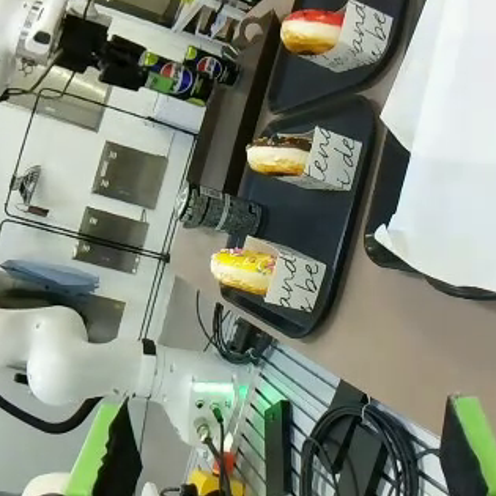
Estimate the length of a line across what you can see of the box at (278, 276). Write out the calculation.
Physical size ≈ 5.7 cm
Opposite edges: (270, 303), (288, 249)
Size in pixels = √((288 − 270)² + (303 − 249)²) = 57 px
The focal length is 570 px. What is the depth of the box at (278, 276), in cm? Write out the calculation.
Distance from the camera = focal length × physical size / size in pixels = 570 × 5.7 / 57 = 57.0 cm
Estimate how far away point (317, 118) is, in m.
0.65
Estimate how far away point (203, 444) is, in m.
1.01
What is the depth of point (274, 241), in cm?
67.4
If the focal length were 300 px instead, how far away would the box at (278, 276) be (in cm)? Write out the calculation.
Distance from the camera = focal length × physical size / size in pixels = 300 × 5.7 / 57 = 30.0 cm
